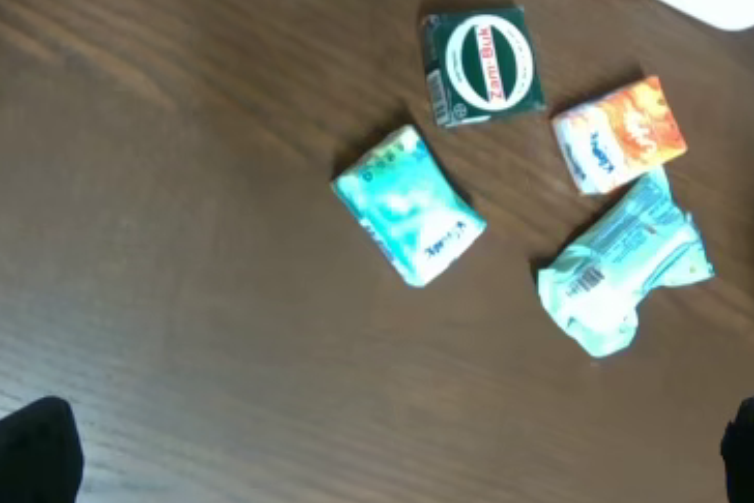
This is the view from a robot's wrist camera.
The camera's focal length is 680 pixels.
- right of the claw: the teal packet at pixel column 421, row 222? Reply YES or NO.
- YES.
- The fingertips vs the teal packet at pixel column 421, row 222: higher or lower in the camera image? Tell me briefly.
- The fingertips are lower in the camera image.
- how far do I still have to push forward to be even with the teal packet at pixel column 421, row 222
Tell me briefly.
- Roughly 24.7 cm ahead of the tips.
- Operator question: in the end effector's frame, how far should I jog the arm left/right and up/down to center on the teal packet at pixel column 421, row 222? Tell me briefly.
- You'd move 1.4 cm to the right and 9.7 cm down.
